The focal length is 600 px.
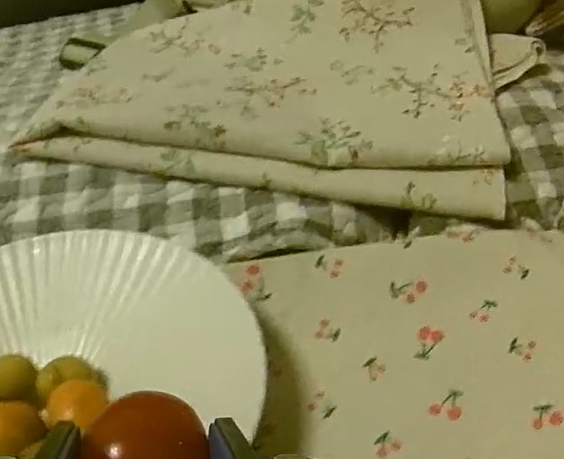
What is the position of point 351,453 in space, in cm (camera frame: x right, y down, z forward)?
(3.1, 8.9, 23.3)

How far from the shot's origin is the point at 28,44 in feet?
2.04

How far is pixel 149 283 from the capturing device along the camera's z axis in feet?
0.93

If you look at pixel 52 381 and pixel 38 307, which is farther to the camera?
pixel 38 307

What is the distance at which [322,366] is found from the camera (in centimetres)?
27.1

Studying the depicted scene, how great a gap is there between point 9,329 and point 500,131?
289 mm

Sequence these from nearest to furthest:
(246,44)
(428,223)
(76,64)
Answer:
(428,223), (246,44), (76,64)

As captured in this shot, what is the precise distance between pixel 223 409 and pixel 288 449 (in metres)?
0.04

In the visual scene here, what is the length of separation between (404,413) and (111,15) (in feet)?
1.94

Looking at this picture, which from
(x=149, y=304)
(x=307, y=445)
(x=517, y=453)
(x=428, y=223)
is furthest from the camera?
(x=428, y=223)

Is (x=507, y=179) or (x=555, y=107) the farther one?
(x=555, y=107)

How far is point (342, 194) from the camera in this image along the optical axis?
0.33 m

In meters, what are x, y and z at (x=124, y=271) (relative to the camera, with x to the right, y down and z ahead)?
(-0.078, 0.021, 0.291)

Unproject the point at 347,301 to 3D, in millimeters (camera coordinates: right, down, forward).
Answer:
(32, 34, 289)

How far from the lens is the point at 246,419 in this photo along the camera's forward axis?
21.0 cm

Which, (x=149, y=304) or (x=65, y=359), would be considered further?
(x=149, y=304)

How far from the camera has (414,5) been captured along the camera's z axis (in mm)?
410

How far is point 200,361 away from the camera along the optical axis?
24.9cm

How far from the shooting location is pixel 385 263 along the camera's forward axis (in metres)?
0.30

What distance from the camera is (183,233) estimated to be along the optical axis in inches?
12.65

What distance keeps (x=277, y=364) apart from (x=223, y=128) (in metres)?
0.14

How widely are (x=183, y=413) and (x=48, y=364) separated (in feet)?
0.47

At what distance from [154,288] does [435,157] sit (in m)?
0.17
